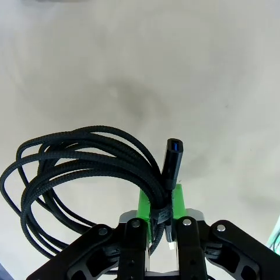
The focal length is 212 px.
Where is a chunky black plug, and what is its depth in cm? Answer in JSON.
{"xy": [173, 157], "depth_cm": 12.5}
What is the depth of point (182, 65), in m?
0.199
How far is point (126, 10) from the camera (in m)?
0.173
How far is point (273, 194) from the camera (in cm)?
27.5
